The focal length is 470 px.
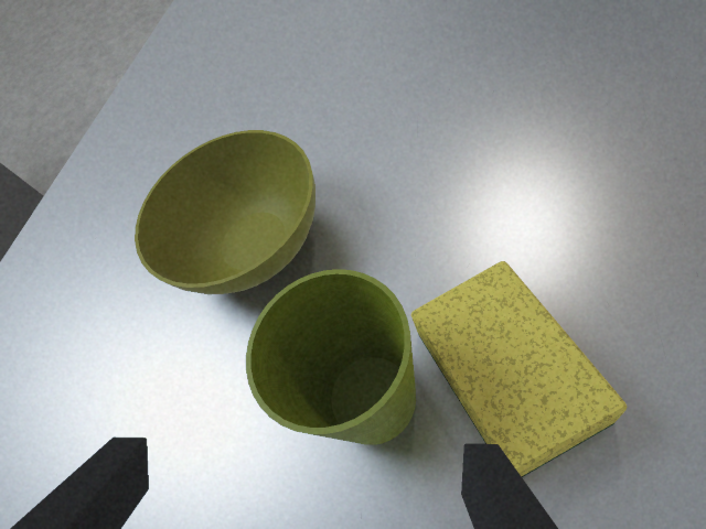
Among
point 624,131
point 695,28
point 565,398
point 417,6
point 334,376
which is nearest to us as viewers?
point 565,398

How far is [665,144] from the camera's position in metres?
0.358

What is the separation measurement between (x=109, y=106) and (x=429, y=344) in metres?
0.536

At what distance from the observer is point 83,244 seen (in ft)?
1.575

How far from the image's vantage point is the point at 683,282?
0.304 metres

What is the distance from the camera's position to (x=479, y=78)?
0.448 m

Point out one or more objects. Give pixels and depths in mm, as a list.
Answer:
- cup (334,358): 318 mm
- bowl (227,214): 436 mm
- sponge (515,368): 270 mm

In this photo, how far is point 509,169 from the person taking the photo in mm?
386

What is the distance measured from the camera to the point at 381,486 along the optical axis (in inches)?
11.45

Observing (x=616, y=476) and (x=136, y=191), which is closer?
(x=616, y=476)

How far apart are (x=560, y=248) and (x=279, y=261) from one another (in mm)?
203

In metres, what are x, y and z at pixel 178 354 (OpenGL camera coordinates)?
(-0.141, -0.073, -0.381)

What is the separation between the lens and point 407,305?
13.70 inches

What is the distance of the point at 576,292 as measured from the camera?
0.319m

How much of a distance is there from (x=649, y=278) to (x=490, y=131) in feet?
0.582

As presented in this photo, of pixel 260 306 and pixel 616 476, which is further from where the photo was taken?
pixel 260 306

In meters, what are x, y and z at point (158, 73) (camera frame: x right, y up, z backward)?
(-0.252, 0.248, -0.610)

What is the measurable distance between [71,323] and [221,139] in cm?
21.7
